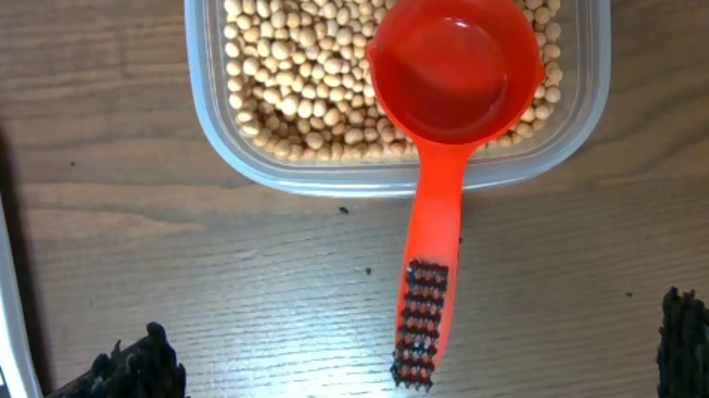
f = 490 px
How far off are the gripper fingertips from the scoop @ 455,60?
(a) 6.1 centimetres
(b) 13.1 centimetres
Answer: (b) 13.1 centimetres
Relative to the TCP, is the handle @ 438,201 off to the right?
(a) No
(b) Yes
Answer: (b) Yes
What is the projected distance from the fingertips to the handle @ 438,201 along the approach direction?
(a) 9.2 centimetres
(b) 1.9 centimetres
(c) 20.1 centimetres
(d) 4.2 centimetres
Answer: (a) 9.2 centimetres
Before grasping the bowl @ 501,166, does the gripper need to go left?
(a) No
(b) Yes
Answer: (a) No
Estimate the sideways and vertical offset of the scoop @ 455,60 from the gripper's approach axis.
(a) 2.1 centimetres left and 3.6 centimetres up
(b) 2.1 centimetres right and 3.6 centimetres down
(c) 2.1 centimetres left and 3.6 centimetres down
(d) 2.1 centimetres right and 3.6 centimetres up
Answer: (d) 2.1 centimetres right and 3.6 centimetres up
